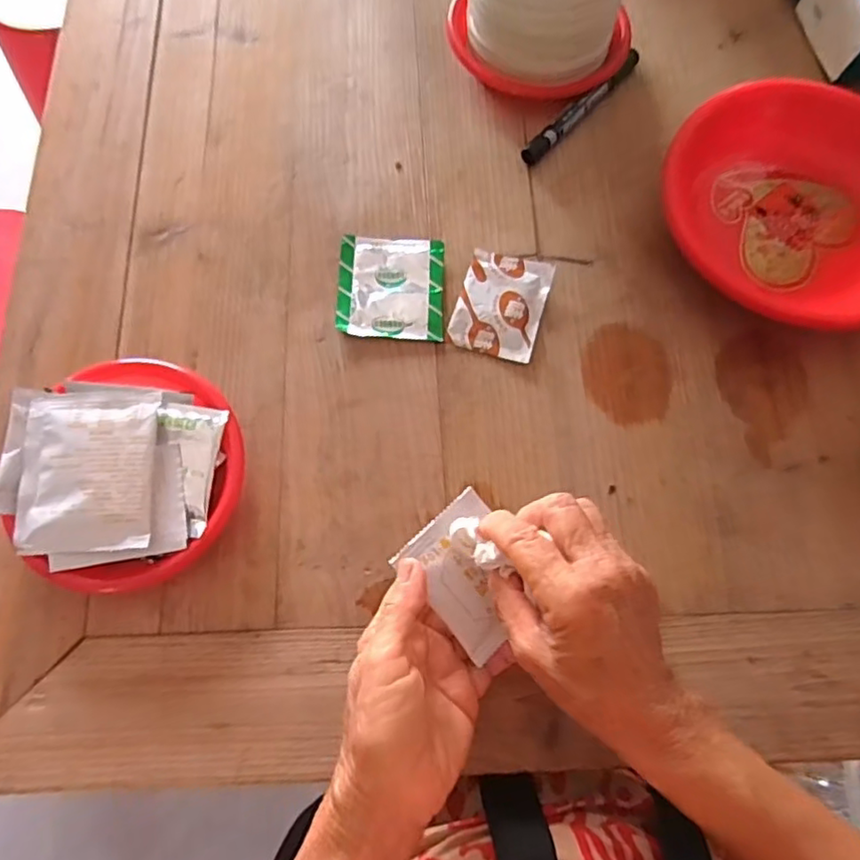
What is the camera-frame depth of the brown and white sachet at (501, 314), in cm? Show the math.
Edges: (515, 257), (487, 355)
Physical size parallel to the image plane ≈ 7.1 cm
Size in pixels = √((515 − 487)² + (355 − 257)²) = 102 px
Focal length ≈ 620 px
Depth = focal length × physical size / size in pixels = 620 × 7.1 / 102 = 43.2 cm
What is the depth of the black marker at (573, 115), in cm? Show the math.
Edges: (523, 162), (639, 54)
Physical size parallel to the image plane ≈ 12.3 cm
Size in pixels = √((639 − 523)² + (162 − 54)²) = 158 px
Depth = focal length × physical size / size in pixels = 620 × 12.3 / 158 = 48.3 cm
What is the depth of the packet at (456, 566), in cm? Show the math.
Edges: (416, 533), (507, 643)
Physical size parallel to the image plane ≈ 7.8 cm
Size in pixels = √((507 − 416)² + (643 − 533)²) = 143 px
Depth = focal length × physical size / size in pixels = 620 × 7.8 / 143 = 33.8 cm
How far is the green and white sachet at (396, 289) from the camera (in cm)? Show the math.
Edges: (337, 289), (444, 289)
Physical size parallel to the image plane ≈ 7.6 cm
Size in pixels = 444 − 337 = 107 px
Depth = focal length × physical size / size in pixels = 620 × 7.6 / 107 = 44.0 cm
